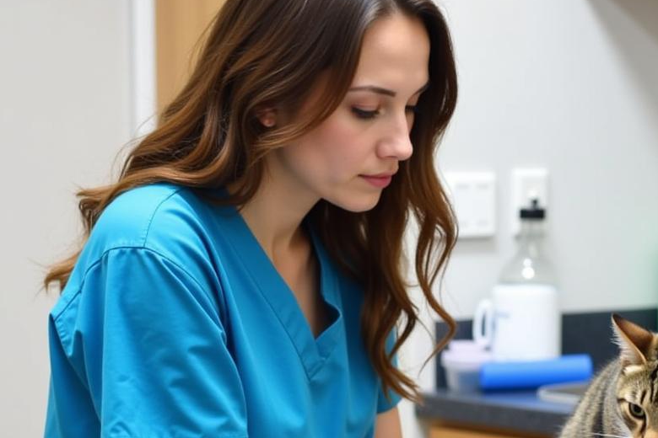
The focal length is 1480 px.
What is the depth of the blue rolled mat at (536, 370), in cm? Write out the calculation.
Endpoints: (478, 379), (593, 370)
True size ≈ 20.4 cm
Apparent size = √((593 - 478)² + (379 - 370)²) = 115 px
Distance from the camera = focal length × true size / apparent size = 1480 × 20.4 / 115 = 262.5 cm
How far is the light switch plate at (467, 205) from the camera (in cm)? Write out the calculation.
Endpoints: (470, 170), (470, 239)
True size ≈ 12.6 cm
Apparent size = 239 - 170 = 69 px
Distance from the camera = focal length × true size / apparent size = 1480 × 12.6 / 69 = 270.3 cm
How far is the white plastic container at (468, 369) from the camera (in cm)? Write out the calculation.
Endpoints: (466, 340), (466, 392)
True size ≈ 9.2 cm
Apparent size = 392 - 340 = 52 px
Distance from the camera = focal length × true size / apparent size = 1480 × 9.2 / 52 = 261.8 cm
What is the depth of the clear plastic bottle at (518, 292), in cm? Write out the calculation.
Endpoints: (531, 199), (531, 361)
True size ≈ 29.7 cm
Apparent size = 361 - 199 = 162 px
Distance from the camera = focal length × true size / apparent size = 1480 × 29.7 / 162 = 271.3 cm
